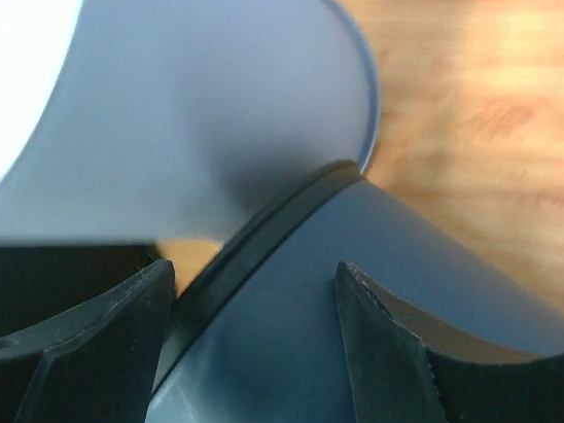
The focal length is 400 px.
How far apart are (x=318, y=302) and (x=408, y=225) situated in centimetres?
6.7

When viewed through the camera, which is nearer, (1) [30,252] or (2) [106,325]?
(2) [106,325]

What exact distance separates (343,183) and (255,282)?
0.07 m

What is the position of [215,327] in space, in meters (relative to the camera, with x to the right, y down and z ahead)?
(-0.025, 0.044, 0.151)

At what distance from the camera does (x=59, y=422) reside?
0.07 metres

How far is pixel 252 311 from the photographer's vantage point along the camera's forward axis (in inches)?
6.14

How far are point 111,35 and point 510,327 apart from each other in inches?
7.17

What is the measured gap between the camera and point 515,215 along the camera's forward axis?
0.30 metres

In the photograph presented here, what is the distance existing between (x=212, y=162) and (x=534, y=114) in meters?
0.25

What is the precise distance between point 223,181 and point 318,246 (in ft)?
0.18

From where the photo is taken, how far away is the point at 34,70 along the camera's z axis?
10.7 cm

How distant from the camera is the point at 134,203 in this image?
0.16 meters

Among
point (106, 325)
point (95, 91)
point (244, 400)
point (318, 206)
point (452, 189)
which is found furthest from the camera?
point (452, 189)

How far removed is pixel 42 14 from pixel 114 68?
22 mm

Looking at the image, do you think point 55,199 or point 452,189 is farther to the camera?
point 452,189

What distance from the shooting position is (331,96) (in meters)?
0.24

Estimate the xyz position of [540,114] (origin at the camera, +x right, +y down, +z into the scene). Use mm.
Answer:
(187, -70, 293)

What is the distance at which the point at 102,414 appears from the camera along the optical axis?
0.280 feet

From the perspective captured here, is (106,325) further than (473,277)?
No

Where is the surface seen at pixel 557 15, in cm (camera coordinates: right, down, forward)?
(19.5, -13.8, 28.9)

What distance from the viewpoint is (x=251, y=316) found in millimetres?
155

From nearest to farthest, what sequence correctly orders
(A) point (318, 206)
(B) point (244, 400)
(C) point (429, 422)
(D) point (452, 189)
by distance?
(C) point (429, 422)
(B) point (244, 400)
(A) point (318, 206)
(D) point (452, 189)

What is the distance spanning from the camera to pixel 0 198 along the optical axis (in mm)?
115
